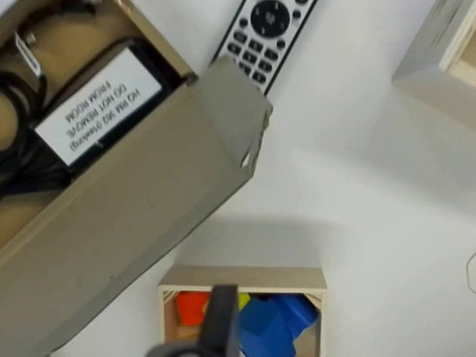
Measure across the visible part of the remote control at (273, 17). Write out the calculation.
Actual size ≈ 5.2 cm
Edge pixels: (243, 1), (300, 32)
Apparent size = √((300 − 243)² + (32 − 1)²) = 65 px
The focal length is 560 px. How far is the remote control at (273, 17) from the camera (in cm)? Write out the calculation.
Distance from the camera = focal length × actual size ÷ apparent size = 560 × 5.2 ÷ 65 = 44.8 cm
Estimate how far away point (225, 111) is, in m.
0.35
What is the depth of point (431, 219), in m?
0.48
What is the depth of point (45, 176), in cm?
43.7
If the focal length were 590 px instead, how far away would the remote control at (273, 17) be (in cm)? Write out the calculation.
Distance from the camera = focal length × actual size ÷ apparent size = 590 × 5.2 ÷ 65 = 47.2 cm
